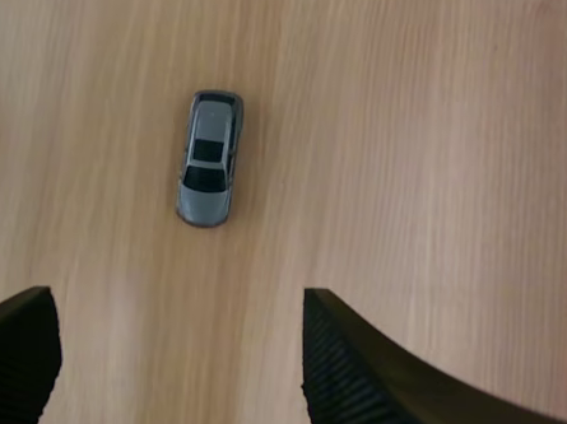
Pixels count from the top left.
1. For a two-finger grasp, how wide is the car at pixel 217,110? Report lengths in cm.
2.4 cm
